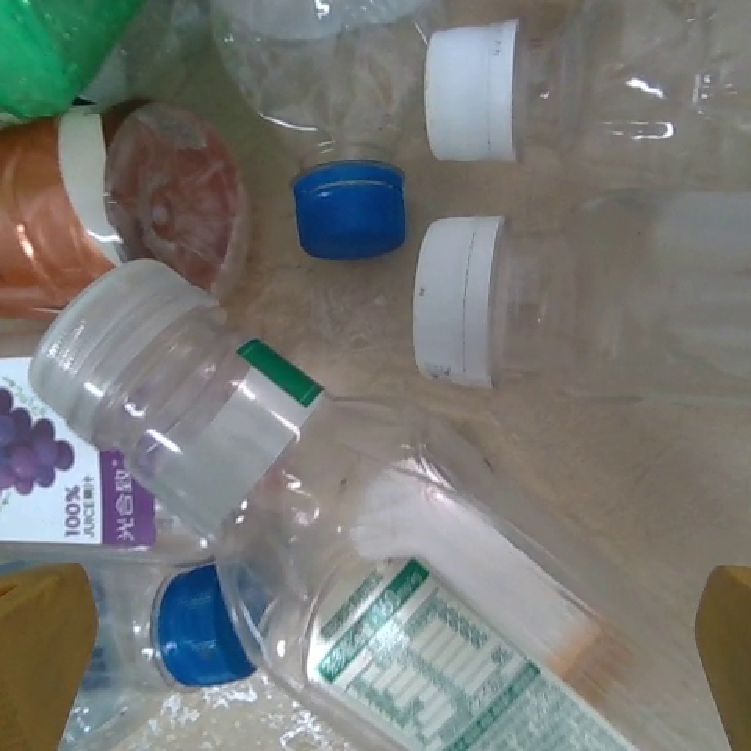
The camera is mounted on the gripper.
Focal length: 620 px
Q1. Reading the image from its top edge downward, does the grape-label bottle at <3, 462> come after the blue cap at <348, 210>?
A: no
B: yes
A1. B: yes

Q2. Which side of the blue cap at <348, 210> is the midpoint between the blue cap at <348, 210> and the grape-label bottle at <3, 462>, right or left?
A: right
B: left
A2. B: left

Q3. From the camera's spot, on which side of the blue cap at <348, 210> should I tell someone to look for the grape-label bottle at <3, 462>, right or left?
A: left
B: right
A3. A: left

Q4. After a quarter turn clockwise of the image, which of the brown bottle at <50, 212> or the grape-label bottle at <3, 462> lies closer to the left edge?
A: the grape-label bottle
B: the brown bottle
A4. A: the grape-label bottle

